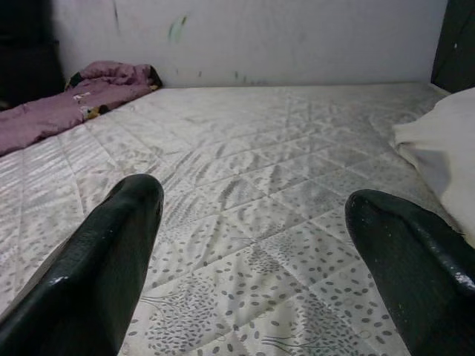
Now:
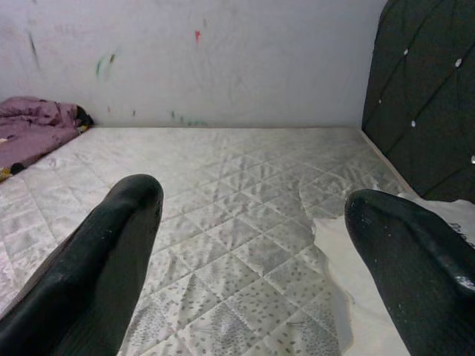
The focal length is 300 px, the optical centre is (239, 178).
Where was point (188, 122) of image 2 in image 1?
[250, 81]
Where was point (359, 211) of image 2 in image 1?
on the gripper
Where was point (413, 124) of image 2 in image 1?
out of view
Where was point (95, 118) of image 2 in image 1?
[164, 79]
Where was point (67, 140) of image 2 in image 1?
[142, 95]
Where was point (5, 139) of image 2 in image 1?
[89, 93]
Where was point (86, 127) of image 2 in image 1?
[157, 87]
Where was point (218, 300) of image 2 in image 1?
[304, 180]
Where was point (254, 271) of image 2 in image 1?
[336, 165]
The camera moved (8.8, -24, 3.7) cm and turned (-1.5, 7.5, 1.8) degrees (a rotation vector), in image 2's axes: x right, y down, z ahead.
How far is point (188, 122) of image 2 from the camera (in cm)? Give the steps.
In image 1: (250, 81)
Lens distortion: small
Without the rotation = (250, 81) rotated by (1.5, -7.5, -1.8) degrees = (207, 72)
Disparity in y = 72 - 122 = -50 px
Pixels from centre = 72 - 178 = -106 px
Depth = (focal length × move down - pixels from centre × move ahead) / disparity = (300 × (-24) - (-106) × 3.7) / (-50) = (-7200 - (-392.2)) / (-50) = -6807.8 / (-50) = 136.2 cm
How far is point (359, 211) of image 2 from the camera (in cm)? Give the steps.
In image 1: it moves with the camera, so can't triangulate
Estimated depth ≈ 9.2 cm
